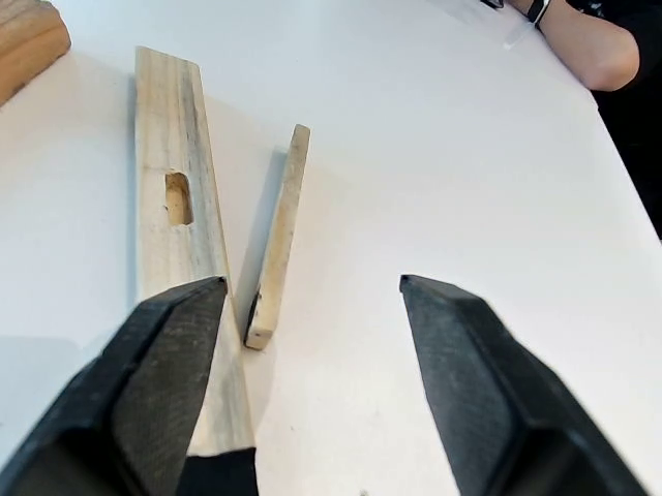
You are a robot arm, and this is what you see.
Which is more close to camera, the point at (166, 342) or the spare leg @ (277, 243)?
The point at (166, 342).
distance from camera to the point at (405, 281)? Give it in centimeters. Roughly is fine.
Roughly 10 centimeters.
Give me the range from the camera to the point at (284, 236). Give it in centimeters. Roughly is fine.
Roughly 16 centimeters.
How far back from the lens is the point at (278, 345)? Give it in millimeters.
Roughly 146 millimeters.
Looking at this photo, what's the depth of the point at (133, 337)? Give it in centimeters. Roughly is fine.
Roughly 6 centimeters.
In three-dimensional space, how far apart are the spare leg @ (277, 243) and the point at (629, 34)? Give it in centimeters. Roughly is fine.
Roughly 70 centimeters.
